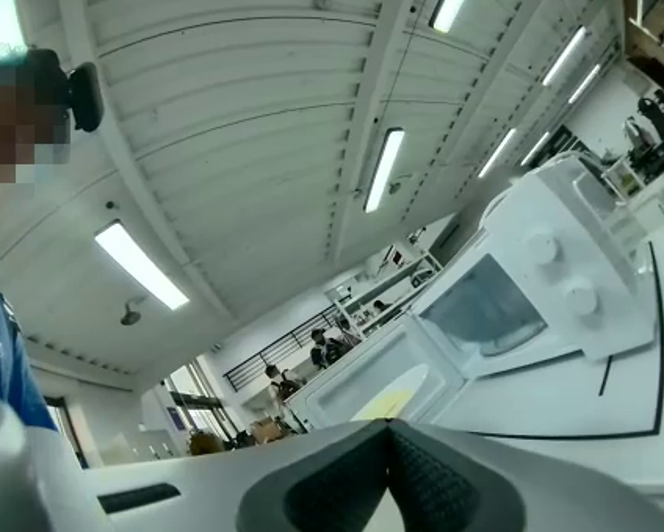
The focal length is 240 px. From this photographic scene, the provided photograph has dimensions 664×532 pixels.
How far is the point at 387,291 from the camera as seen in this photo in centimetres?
368.9

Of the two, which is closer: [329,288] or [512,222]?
[512,222]

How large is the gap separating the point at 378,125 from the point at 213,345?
3433 millimetres

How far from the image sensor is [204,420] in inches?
156.41

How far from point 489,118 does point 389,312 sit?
3448mm

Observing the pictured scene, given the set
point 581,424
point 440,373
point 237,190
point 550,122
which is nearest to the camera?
point 581,424

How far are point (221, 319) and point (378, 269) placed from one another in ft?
8.548

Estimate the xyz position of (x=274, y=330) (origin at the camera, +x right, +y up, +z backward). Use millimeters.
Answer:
(-1038, -1123, -4121)

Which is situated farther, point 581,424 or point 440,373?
point 440,373

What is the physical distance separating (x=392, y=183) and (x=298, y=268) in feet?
6.200

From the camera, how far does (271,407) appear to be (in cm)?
370.0

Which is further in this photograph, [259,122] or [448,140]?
[448,140]

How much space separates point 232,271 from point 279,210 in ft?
3.143

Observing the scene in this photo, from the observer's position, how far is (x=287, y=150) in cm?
211.0

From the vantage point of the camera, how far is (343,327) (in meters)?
3.562

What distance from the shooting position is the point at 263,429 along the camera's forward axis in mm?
3503

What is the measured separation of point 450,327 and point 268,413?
424.0 centimetres

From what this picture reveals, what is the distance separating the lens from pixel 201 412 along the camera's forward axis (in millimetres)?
4074

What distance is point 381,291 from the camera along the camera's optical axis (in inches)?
139.62

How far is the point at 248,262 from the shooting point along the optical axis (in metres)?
2.975

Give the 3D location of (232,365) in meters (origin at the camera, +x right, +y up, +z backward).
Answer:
(-1.873, -1.736, -4.038)

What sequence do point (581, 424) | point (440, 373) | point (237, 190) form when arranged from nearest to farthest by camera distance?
point (581, 424), point (440, 373), point (237, 190)

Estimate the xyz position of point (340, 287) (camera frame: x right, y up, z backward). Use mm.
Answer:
(141, -358, -4047)
